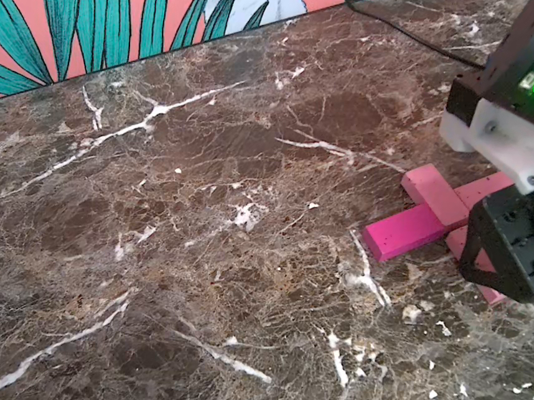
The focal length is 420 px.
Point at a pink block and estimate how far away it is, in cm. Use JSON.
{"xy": [412, 228], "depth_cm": 35.5}
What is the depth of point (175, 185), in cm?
40.8
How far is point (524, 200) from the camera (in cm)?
25.7
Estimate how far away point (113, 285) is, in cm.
36.0
